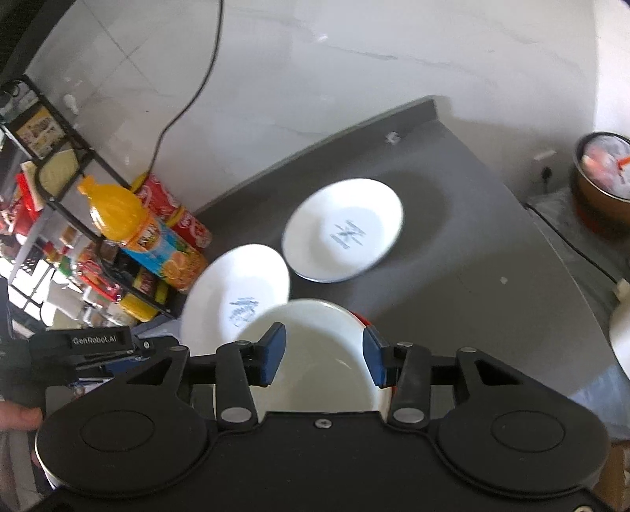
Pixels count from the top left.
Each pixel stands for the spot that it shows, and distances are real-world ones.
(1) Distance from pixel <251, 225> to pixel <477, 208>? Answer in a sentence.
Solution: In the real scene, pixel <477, 208> and pixel <251, 225> are separated by 38.9 centimetres, point to point.
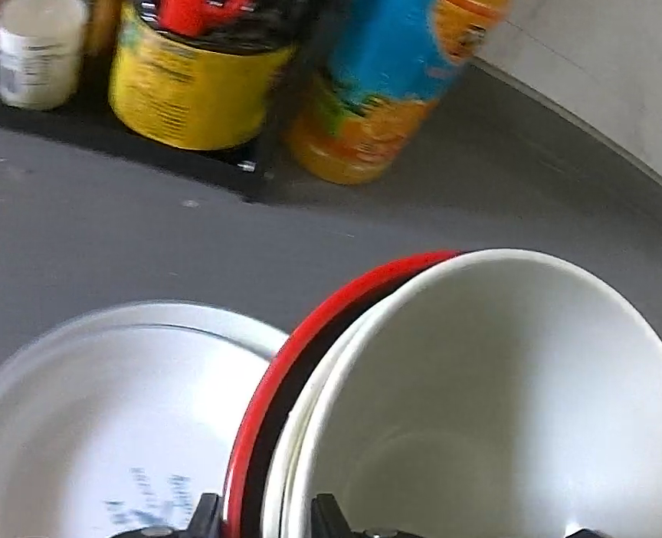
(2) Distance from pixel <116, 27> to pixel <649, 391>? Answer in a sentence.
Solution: In the real scene, pixel <649, 391> and pixel <116, 27> are separated by 33.6 centimetres, point to point.
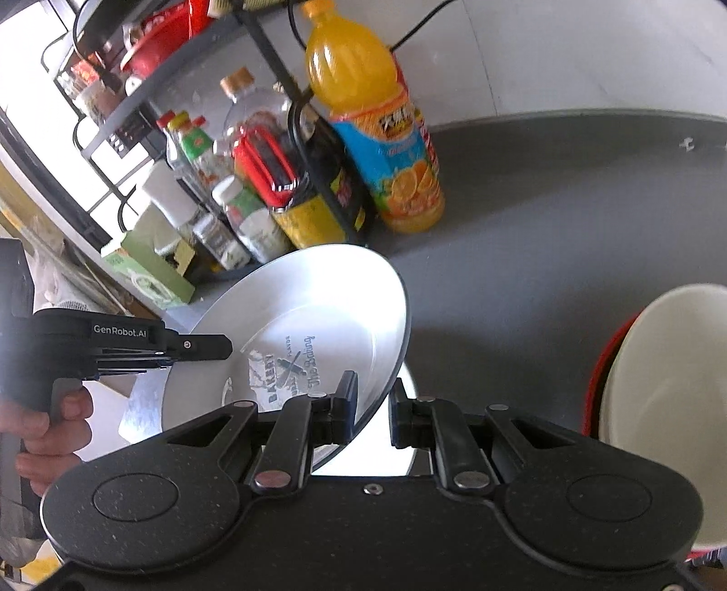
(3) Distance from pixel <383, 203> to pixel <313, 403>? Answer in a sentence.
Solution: In the real scene, pixel <313, 403> and pixel <383, 203> are separated by 30.6 centimetres, point to point.
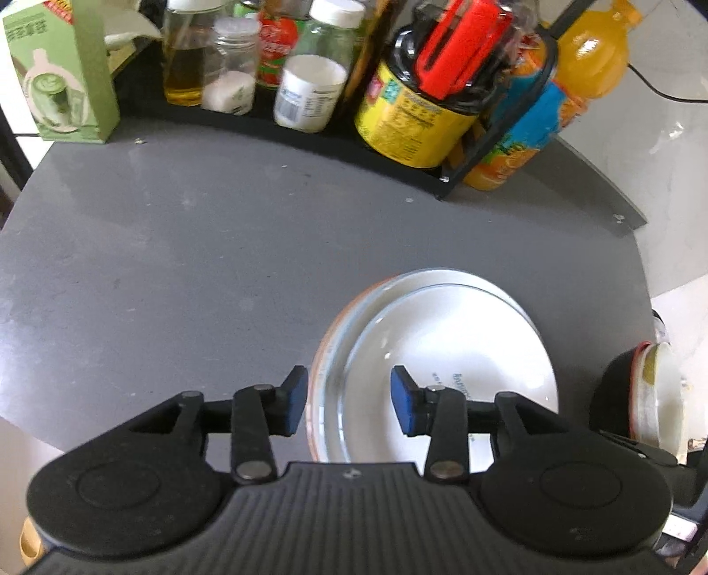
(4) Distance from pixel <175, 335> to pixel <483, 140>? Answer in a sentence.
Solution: In the real scene, pixel <483, 140> and pixel <175, 335> are separated by 28.8 centimetres, point to point.
